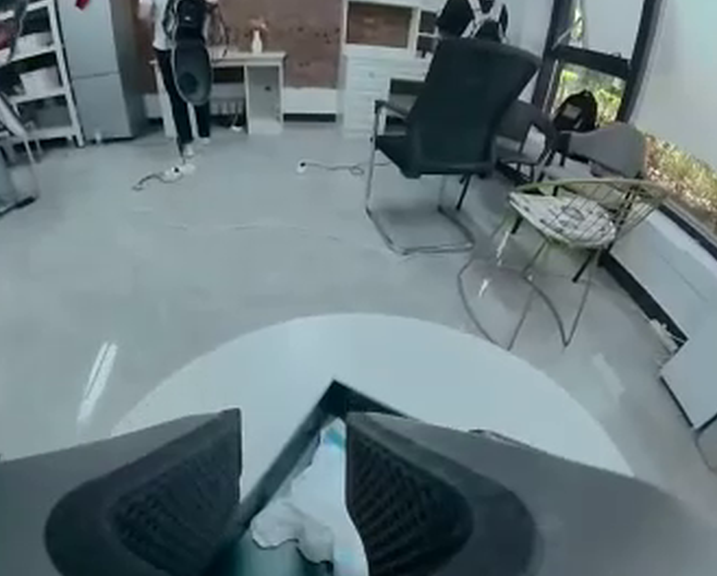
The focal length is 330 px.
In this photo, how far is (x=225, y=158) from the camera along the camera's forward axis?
8.464 feet

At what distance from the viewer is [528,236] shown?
217.4 centimetres

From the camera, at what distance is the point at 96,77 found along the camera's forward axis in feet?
7.417

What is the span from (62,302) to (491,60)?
2.222 meters

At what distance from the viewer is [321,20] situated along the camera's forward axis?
3.012 metres

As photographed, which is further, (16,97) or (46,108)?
(46,108)

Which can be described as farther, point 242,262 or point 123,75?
point 123,75

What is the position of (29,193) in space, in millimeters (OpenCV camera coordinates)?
(-2556, -699, 1725)

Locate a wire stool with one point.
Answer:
(558, 225)

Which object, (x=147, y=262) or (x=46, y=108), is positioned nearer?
(x=147, y=262)

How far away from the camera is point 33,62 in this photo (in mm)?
2054

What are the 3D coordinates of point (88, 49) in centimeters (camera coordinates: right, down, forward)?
(-259.2, -235.7, 205.2)

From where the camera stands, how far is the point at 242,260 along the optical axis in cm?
160.8

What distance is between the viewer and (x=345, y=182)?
2.445 metres

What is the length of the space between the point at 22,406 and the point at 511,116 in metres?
3.292

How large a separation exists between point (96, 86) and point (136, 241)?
237.1 centimetres

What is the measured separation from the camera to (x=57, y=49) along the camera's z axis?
189.7cm

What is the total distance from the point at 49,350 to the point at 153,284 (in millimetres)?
561
